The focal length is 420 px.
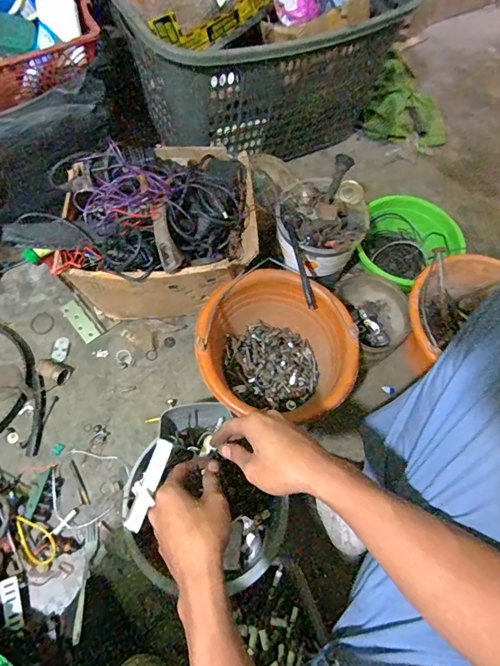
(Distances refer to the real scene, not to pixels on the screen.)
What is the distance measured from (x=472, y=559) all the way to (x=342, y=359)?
359 mm

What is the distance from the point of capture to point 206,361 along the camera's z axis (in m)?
0.633

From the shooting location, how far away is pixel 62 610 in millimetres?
620

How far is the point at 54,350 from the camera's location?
2.607 ft

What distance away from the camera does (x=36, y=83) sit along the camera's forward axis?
2.364ft

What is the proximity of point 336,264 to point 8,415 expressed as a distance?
627 millimetres

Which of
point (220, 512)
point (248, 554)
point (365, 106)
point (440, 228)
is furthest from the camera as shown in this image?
point (365, 106)

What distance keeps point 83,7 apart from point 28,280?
498 millimetres

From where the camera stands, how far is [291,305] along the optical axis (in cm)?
75.2

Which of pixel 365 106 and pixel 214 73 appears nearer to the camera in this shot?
pixel 214 73

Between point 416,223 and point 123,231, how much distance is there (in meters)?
0.613

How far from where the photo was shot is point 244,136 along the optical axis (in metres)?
0.850

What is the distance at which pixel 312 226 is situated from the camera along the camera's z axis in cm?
72.5

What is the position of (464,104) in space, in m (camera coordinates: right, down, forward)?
(0.584, -0.623, 1.154)

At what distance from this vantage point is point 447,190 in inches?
38.92

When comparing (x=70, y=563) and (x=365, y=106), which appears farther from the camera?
(x=365, y=106)

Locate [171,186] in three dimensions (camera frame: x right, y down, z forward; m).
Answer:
(-0.115, -0.215, 0.622)

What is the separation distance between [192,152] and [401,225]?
479mm

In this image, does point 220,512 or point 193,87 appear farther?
point 193,87

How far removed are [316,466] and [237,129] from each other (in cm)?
68.1

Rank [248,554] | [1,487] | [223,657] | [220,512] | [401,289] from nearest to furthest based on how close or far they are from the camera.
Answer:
1. [223,657]
2. [220,512]
3. [248,554]
4. [1,487]
5. [401,289]

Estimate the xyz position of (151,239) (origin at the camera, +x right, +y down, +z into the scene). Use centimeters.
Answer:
(-14.5, -13.8, 62.2)

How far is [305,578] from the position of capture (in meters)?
0.613
